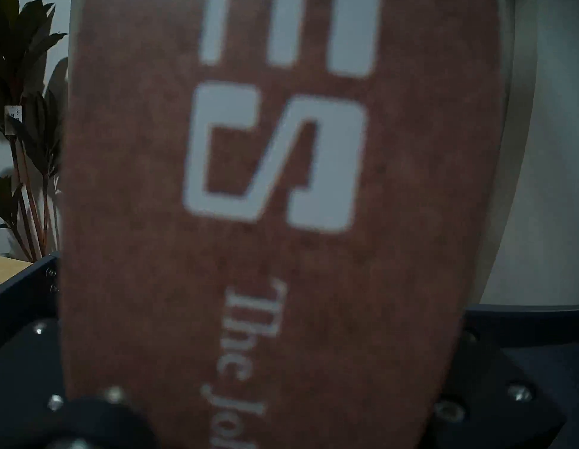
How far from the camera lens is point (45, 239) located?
1.223m

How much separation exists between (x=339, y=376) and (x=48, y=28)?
1656mm

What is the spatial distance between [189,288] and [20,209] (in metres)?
1.662

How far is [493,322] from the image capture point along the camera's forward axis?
0.286m

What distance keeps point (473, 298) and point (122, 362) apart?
1.833 metres

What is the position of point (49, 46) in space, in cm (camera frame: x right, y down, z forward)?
(-93.5, -69.4, 87.0)

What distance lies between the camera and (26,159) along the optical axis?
1081 millimetres

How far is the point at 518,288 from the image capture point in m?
1.446

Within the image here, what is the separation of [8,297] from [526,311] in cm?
50.8

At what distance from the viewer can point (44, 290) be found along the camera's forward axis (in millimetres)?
255

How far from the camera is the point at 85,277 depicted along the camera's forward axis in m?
0.046

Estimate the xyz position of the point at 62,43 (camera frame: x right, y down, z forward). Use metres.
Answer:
(-0.983, -0.788, 0.989)

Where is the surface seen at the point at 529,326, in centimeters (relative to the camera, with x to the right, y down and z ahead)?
(26.0, 11.1, 29.1)

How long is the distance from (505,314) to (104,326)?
0.357 m

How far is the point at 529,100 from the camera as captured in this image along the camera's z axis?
1.173m

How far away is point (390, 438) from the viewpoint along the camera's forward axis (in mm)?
54

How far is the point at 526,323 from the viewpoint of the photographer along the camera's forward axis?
29.0 cm

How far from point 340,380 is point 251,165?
4.1 cm
